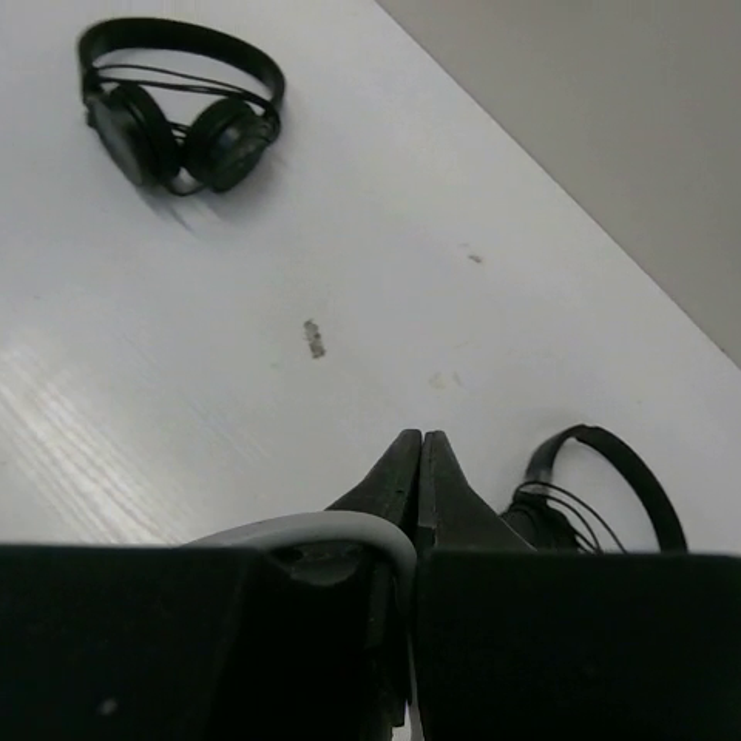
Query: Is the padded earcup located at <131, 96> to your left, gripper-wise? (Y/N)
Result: Y.
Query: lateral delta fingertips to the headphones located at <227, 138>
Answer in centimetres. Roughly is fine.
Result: Looks like 15 centimetres to the left.
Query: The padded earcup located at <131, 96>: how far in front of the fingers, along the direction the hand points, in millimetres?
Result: Estimated 316 millimetres.
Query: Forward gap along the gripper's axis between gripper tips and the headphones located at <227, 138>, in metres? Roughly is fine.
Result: About 0.31 metres, forward only.
